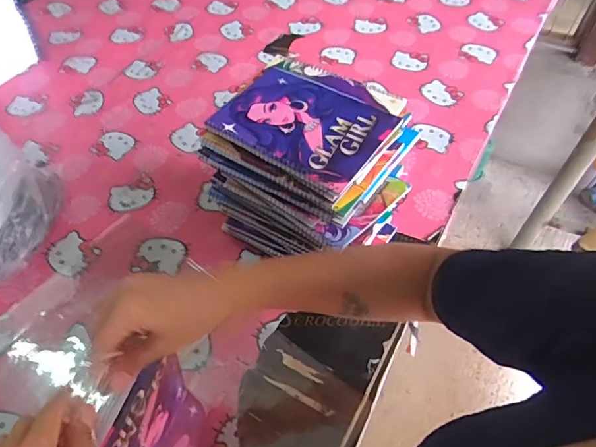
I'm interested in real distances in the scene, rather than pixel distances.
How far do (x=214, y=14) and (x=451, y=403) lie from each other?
1338 mm

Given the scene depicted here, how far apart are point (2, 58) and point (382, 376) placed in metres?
1.015

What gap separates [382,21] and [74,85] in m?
0.773

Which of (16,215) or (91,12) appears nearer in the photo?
(16,215)

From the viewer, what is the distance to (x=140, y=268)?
0.691 meters

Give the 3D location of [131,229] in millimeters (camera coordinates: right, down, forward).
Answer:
(-282, 9, 748)

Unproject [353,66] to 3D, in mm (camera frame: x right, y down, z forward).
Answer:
(123, -363, 1083)

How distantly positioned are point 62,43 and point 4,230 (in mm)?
689

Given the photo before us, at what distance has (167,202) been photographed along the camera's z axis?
786 mm

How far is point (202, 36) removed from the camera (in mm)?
1132

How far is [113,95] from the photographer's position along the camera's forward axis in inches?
38.24

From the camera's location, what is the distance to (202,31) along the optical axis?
114.3 centimetres

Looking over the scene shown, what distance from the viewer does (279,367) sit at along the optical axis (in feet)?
2.017

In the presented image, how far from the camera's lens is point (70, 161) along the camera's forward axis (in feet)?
2.770

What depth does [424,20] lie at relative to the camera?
1.233 metres

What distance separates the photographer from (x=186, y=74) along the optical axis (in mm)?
1024

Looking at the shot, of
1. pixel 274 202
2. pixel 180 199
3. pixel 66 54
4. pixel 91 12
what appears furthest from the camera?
pixel 91 12

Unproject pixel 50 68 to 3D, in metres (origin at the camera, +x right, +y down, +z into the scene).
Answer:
(-0.595, -0.373, 1.042)

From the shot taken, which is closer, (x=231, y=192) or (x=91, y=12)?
(x=231, y=192)

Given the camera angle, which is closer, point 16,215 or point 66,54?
point 16,215

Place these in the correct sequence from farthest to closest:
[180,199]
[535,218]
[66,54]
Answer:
[535,218] → [66,54] → [180,199]

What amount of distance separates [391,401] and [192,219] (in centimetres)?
104.7

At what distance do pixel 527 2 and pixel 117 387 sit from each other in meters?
1.416
